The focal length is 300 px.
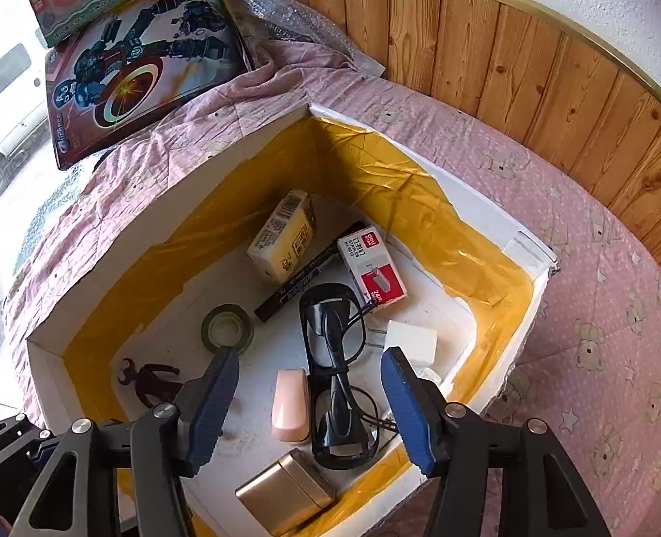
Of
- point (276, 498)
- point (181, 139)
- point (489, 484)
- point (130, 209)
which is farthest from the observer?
point (181, 139)

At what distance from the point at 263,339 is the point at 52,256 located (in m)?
0.386

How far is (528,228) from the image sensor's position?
0.984ft

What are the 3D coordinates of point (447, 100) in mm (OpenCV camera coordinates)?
(207, -288, 427)

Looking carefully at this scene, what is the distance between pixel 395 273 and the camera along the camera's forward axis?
0.838 ft

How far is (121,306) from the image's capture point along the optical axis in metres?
0.202

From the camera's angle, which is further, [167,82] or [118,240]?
[167,82]

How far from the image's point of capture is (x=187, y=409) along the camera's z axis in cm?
7.1

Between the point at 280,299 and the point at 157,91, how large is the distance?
18.23 inches

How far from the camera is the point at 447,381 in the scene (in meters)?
0.214

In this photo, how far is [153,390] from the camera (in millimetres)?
218

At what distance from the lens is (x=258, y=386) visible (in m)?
0.232

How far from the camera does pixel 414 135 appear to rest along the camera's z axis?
0.376 m

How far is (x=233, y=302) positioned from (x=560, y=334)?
0.336 meters

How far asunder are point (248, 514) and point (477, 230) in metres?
0.283

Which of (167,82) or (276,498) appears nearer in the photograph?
(276,498)

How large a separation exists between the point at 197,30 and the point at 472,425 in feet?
2.124

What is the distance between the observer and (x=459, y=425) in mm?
69

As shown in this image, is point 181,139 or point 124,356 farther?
point 181,139

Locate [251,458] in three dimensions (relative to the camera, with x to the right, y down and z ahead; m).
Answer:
(-0.062, 0.156, 0.202)

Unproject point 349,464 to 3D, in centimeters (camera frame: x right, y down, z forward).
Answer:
(1.6, 14.5, 18.6)

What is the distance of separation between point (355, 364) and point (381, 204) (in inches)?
5.46

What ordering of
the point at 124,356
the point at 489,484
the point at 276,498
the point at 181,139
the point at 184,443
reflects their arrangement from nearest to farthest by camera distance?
the point at 184,443 < the point at 276,498 < the point at 489,484 < the point at 124,356 < the point at 181,139
